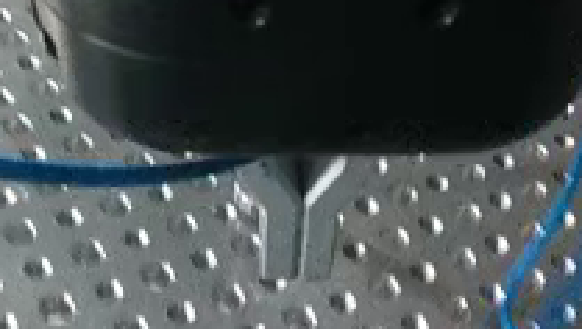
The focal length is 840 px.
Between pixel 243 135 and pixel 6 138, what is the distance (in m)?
0.179

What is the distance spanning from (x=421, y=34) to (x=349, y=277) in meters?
0.159

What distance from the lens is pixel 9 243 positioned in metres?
0.221

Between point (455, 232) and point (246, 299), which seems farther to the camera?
point (455, 232)

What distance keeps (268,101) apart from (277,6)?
12 millimetres

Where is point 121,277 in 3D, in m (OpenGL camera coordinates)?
(-0.045, -0.030, -0.219)

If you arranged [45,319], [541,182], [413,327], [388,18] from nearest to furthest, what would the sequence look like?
1. [388,18]
2. [45,319]
3. [413,327]
4. [541,182]

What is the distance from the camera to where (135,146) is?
0.844ft

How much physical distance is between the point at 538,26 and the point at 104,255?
165 mm

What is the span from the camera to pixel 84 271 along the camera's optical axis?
0.219m

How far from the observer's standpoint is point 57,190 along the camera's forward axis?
9.39 inches

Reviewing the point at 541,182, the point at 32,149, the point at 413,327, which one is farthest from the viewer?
the point at 541,182

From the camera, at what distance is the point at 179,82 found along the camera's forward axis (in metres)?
0.084

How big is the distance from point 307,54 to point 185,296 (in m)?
0.147

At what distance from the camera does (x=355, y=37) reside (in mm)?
82

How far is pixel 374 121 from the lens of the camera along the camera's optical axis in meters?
0.090

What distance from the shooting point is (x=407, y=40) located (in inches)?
3.25

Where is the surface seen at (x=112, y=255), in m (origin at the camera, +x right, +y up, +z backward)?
(-0.048, -0.024, -0.225)

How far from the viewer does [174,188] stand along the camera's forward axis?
0.247 m

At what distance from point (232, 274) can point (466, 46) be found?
15.4 centimetres

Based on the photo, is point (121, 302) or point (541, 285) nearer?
point (121, 302)

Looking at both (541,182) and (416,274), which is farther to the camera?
(541,182)

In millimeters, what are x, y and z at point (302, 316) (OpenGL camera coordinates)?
(3, -40, -222)
